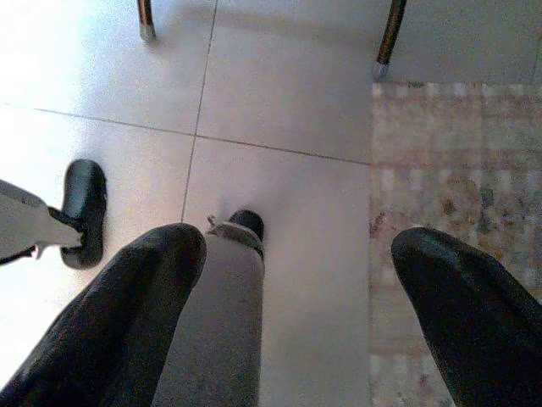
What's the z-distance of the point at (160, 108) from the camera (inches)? 23.6
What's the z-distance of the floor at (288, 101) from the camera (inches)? 23.6
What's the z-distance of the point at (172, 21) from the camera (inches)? 23.1
